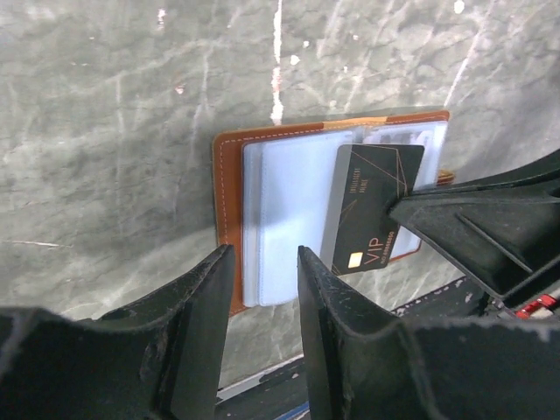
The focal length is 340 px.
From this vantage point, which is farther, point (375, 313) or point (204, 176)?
point (204, 176)

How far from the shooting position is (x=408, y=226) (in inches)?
8.00

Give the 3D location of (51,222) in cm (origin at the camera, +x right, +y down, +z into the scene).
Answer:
(-8.8, 0.4, 13.0)

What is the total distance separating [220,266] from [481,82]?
0.712 ft

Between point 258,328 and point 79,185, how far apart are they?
0.442 feet

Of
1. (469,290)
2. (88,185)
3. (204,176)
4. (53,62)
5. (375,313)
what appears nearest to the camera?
(375,313)

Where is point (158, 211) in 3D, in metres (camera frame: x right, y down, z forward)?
(-0.053, 0.000, 0.151)

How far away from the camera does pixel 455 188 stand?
195 millimetres

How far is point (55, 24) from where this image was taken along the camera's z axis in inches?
4.24

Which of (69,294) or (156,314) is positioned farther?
(69,294)

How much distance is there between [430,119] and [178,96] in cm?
15.2

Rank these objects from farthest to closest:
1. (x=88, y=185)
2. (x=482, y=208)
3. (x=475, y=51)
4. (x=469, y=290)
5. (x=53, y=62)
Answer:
1. (x=469, y=290)
2. (x=475, y=51)
3. (x=482, y=208)
4. (x=88, y=185)
5. (x=53, y=62)

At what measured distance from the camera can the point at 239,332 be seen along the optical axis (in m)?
0.21

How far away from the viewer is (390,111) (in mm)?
197

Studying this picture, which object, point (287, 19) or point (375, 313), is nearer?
point (375, 313)

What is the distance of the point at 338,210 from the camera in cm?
19.0

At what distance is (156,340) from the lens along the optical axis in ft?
0.21

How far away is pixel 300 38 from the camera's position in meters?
0.15

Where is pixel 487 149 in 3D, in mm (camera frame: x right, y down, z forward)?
(163, -49, 266)

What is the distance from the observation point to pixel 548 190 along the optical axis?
0.563 feet

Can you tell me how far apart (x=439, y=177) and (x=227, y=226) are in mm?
163

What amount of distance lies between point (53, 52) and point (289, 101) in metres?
0.09

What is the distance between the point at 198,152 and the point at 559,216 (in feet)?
0.61
